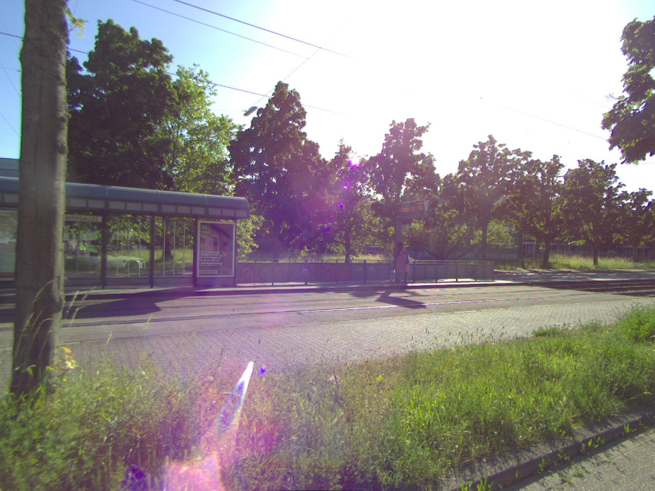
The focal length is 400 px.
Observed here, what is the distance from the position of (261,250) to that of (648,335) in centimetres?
3727

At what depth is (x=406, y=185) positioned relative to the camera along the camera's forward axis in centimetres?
3914

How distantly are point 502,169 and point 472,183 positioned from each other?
11.2 feet

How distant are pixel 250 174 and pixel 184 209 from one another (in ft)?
58.4

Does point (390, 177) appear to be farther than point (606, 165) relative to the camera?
No

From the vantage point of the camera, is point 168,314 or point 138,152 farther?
point 138,152

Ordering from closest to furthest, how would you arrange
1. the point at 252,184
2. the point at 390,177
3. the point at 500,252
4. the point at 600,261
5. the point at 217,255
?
1. the point at 217,255
2. the point at 252,184
3. the point at 390,177
4. the point at 600,261
5. the point at 500,252

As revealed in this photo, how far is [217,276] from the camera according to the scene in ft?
45.8

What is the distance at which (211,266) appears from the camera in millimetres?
13806

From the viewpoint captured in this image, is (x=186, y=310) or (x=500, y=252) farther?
(x=500, y=252)

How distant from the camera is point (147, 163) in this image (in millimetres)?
22777

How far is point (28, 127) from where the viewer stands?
2.29 m

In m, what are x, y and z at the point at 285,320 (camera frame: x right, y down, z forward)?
(-0.84, 1.43, 8.00)

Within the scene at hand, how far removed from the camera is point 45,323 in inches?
271

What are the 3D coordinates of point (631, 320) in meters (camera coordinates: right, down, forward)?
(5.00, 1.19, 6.78)

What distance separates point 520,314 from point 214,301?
717 centimetres

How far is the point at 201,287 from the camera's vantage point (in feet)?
39.4

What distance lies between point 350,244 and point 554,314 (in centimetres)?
2644

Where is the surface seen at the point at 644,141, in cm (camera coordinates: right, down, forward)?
(693, -218, 905)

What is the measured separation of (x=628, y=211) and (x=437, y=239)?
32764 millimetres

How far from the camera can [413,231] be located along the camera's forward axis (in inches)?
1774

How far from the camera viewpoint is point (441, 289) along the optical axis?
48.9ft

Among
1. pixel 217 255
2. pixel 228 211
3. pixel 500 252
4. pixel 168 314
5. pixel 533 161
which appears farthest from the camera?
pixel 500 252
